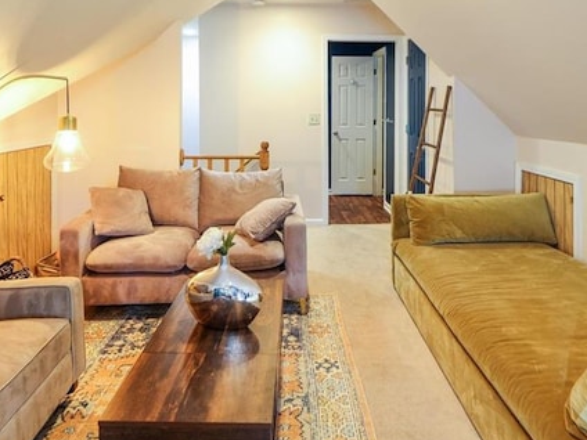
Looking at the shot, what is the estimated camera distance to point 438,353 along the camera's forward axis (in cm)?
289

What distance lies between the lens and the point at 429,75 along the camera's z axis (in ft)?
17.7

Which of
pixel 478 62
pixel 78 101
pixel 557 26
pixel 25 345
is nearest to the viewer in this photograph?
pixel 25 345

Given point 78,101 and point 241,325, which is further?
point 78,101

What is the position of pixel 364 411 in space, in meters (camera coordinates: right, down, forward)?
(0.29, 0.78, 2.46)

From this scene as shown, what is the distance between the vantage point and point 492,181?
4607 millimetres

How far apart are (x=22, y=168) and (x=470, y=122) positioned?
3.26 m

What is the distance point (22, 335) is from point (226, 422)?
99 centimetres

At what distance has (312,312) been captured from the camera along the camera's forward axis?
12.1 feet

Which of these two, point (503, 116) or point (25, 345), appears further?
point (503, 116)

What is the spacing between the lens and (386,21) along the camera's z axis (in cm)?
621

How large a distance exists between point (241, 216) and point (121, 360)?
143 cm

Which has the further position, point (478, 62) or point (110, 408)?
point (478, 62)

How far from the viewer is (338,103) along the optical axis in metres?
8.71

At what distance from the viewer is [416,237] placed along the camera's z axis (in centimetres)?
372

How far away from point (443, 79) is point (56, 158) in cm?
319

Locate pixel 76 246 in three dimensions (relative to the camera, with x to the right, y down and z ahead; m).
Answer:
(-1.24, 0.15, 3.45)

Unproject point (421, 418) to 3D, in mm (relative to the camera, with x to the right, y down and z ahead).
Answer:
(515, 799, 2413)

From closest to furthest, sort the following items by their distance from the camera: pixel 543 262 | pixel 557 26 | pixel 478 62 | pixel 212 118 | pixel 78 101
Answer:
pixel 557 26 → pixel 543 262 → pixel 478 62 → pixel 78 101 → pixel 212 118

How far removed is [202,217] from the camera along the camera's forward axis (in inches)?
164

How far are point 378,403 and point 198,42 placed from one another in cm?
476

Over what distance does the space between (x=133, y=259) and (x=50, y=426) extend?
1.29 m

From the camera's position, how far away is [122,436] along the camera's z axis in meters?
1.61
